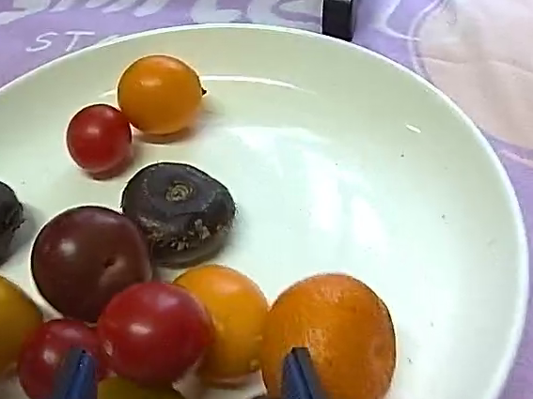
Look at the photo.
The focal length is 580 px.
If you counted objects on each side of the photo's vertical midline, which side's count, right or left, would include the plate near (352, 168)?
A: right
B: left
A
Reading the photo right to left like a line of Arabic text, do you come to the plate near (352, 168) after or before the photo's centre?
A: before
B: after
A
